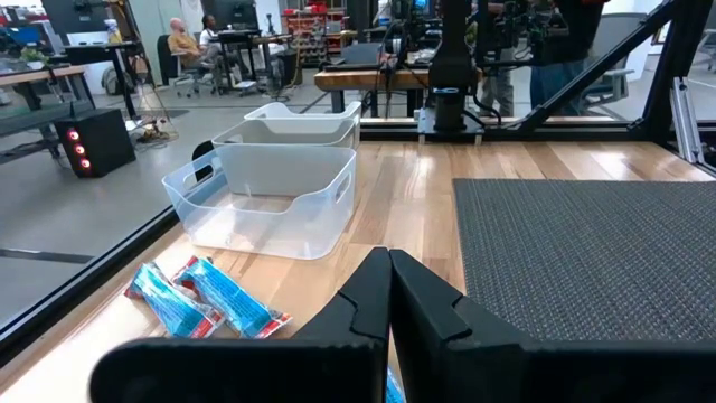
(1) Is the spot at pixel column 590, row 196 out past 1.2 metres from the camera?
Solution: No
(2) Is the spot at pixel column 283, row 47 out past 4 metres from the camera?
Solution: Yes
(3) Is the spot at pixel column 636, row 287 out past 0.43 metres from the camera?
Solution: No
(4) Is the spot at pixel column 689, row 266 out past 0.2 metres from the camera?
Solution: Yes
